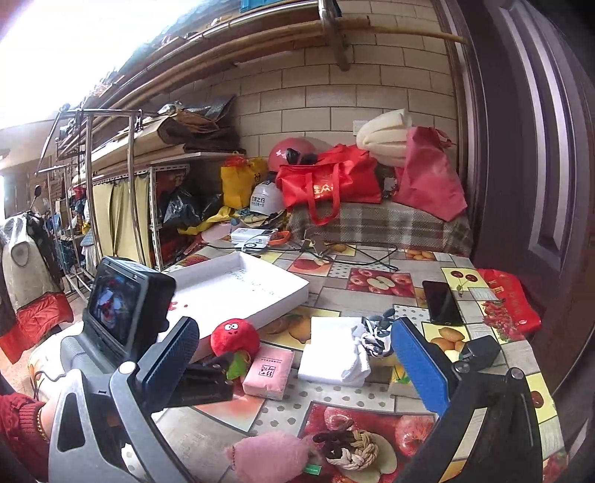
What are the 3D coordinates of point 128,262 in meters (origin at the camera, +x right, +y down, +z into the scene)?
(-0.134, 0.009, 0.150)

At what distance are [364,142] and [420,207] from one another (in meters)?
0.340

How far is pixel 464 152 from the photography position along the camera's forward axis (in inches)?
27.85

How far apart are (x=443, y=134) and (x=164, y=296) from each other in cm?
115.4

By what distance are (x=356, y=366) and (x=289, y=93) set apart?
1301 mm

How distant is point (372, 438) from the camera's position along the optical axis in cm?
18.0

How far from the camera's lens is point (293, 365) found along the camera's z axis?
0.298 meters

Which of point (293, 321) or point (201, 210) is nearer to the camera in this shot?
point (293, 321)

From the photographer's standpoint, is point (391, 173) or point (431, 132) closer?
point (431, 132)

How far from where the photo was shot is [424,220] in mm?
715

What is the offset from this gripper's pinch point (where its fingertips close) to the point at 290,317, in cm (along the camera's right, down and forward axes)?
(-0.9, 8.3, 27.6)

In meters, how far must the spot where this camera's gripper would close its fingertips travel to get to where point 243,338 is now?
0.180

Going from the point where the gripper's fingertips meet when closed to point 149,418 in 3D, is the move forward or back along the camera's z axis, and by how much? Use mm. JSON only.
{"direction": "back", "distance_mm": 85}

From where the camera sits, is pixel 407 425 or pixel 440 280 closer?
pixel 407 425

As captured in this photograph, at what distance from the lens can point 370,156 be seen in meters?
0.851

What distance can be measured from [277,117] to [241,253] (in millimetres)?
923

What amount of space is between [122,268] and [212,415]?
0.200 m

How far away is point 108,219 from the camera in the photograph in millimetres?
1202

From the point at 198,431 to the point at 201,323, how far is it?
0.210 meters

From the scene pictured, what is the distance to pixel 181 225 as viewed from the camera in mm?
1122

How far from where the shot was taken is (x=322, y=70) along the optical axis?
946 mm

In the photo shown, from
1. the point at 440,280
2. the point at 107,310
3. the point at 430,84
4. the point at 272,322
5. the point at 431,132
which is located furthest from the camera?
the point at 430,84

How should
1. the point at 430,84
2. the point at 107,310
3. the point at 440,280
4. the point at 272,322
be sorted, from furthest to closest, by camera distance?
the point at 430,84 → the point at 440,280 → the point at 272,322 → the point at 107,310

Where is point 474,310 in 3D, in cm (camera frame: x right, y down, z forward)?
(38.5, 12.6, 36.7)

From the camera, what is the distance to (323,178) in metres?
0.834

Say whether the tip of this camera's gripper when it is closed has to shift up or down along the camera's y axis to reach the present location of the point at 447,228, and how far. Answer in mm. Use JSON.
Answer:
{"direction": "up", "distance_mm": 120}

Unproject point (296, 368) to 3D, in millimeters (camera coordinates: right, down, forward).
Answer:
(3, 164, 294)
